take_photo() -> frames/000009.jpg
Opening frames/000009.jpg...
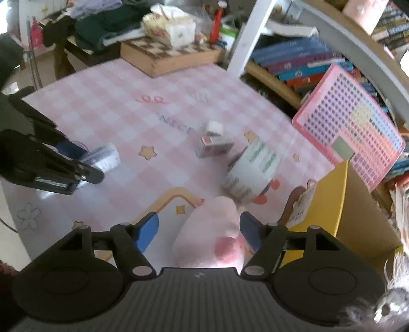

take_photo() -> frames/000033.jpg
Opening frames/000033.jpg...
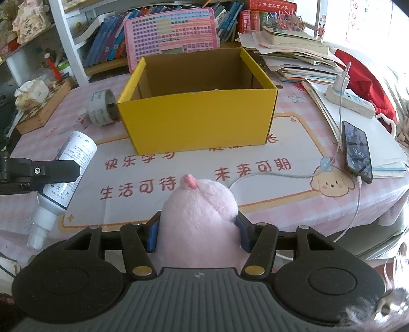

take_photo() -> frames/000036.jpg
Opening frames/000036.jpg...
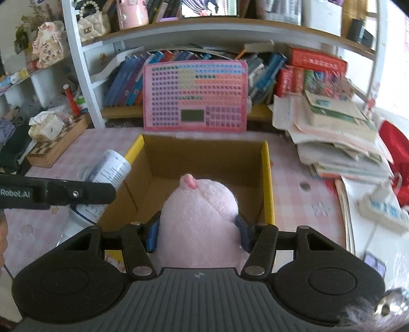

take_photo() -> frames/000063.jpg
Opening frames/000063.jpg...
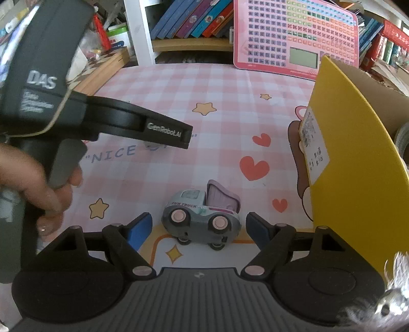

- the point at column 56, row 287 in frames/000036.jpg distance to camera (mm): 39
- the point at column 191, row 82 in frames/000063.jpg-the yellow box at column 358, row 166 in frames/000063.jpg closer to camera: yellow box at column 358, row 166 in frames/000063.jpg
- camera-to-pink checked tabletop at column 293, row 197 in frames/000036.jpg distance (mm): 372
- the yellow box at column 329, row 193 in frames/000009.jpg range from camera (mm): 205
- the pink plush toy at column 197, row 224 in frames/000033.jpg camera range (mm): 112
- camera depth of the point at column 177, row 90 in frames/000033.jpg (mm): 468
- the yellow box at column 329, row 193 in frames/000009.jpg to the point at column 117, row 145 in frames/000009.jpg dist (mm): 307
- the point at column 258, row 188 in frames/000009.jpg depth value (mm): 220
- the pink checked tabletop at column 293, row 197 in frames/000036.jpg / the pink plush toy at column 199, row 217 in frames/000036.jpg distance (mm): 334
